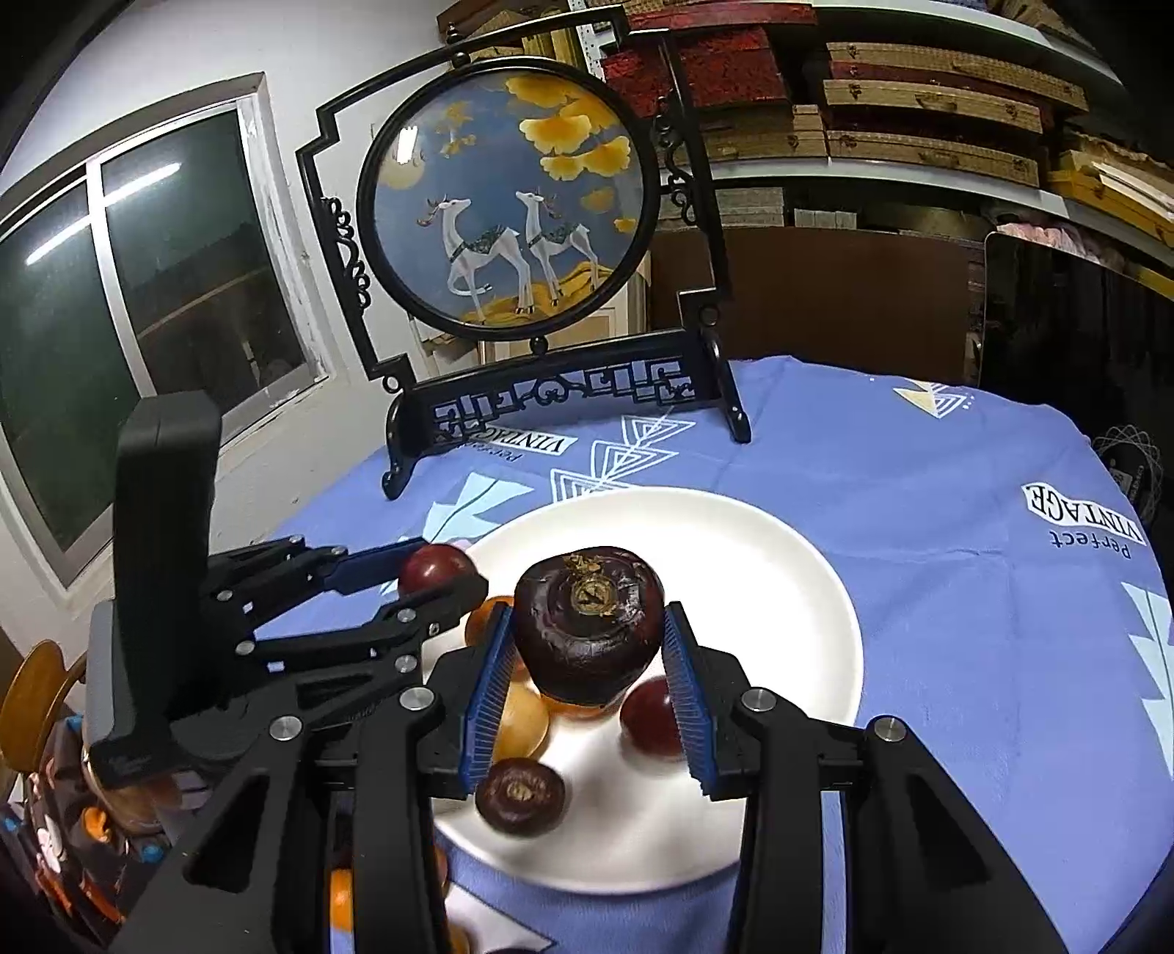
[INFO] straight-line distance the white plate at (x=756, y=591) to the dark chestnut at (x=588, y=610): 18 centimeters.
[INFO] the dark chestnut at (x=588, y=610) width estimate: 4 centimeters.
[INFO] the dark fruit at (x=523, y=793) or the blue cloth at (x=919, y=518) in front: The dark fruit.
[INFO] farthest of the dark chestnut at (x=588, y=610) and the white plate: The white plate.
